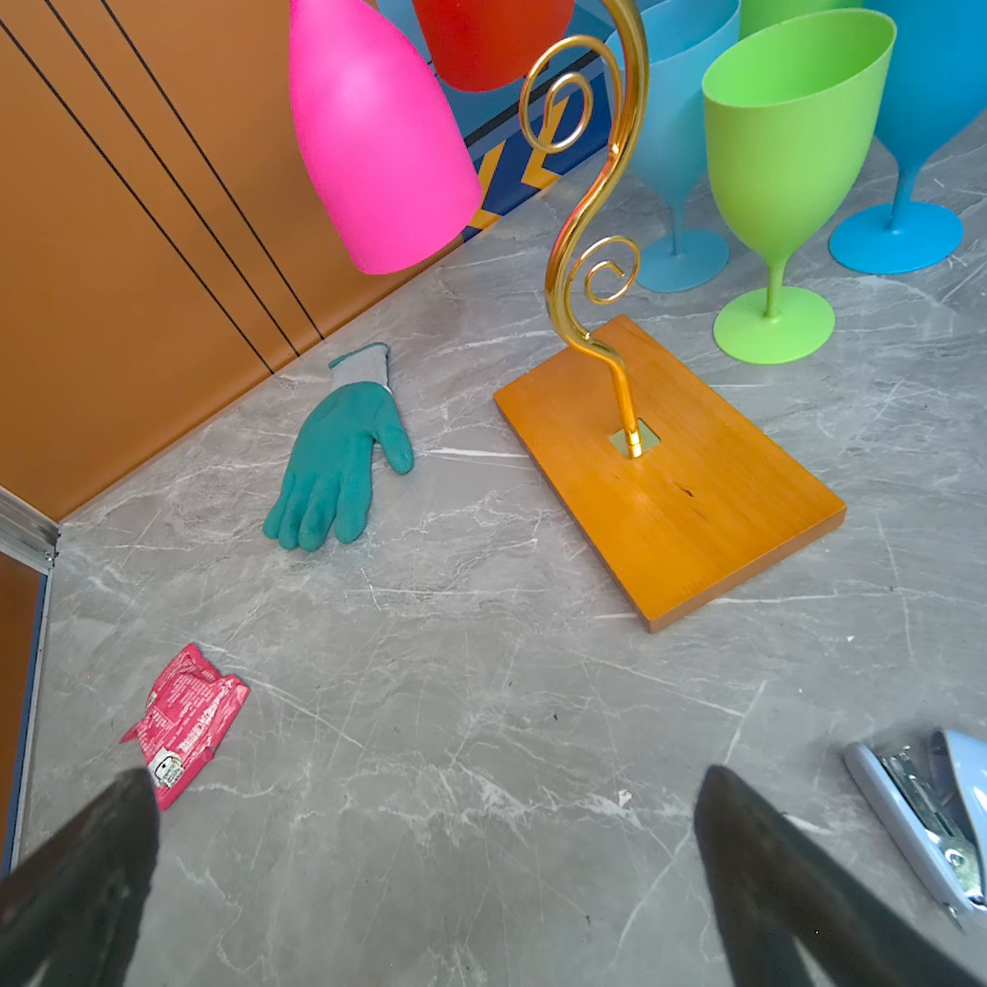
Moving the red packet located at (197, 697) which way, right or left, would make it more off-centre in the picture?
left

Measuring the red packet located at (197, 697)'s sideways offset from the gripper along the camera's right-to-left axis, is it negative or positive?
positive

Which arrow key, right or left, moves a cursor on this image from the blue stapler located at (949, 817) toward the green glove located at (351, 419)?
left

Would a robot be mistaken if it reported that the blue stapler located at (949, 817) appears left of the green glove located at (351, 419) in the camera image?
yes

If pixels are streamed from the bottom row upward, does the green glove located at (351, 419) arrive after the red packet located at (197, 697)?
yes

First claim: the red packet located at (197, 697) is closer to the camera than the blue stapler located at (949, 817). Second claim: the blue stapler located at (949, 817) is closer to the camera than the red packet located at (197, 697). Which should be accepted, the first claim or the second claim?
the second claim

